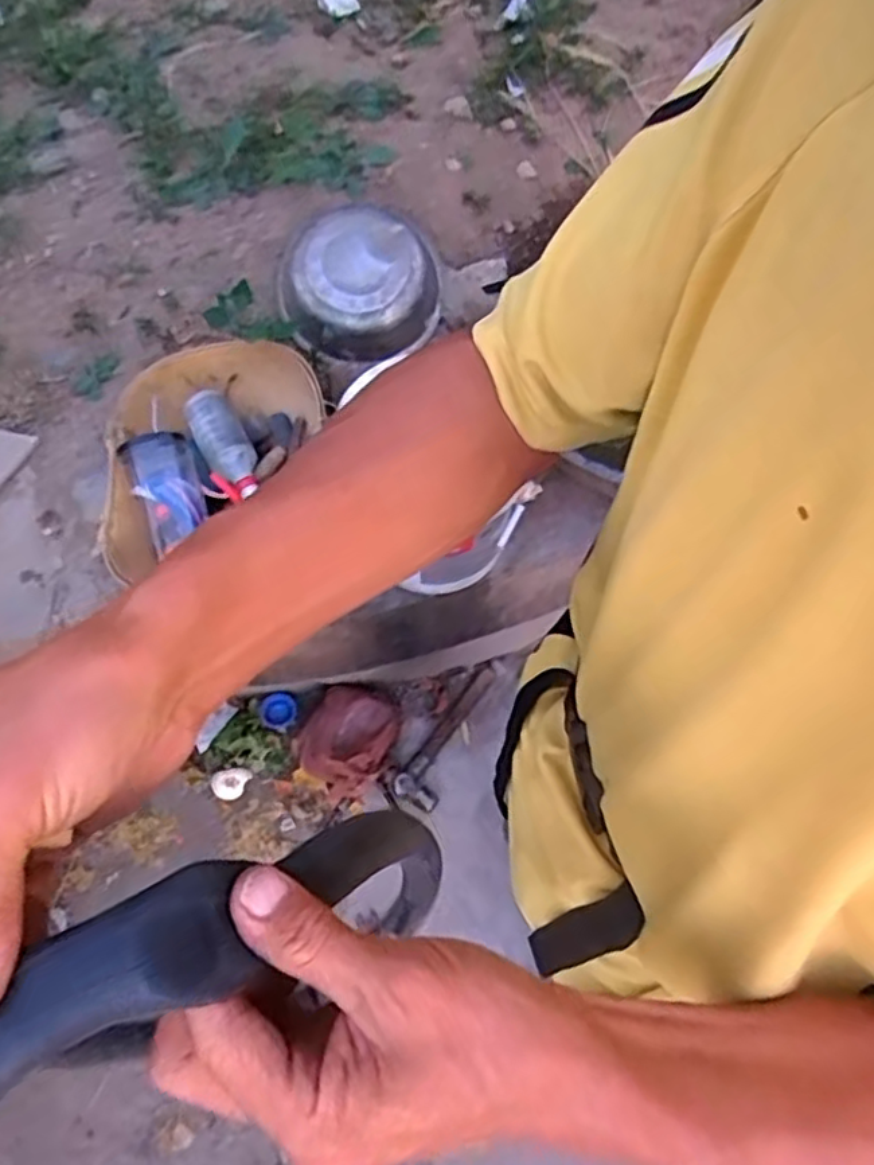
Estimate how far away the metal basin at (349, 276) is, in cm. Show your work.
Endpoints: (278, 285), (441, 285)
Physical size ~ 26.6 cm
Apparent size = 441 - 278 = 163 px
Focal length ~ 800 px
Depth = focal length * physical size / apparent size = 800 * 26.6 / 163 = 130.6 cm
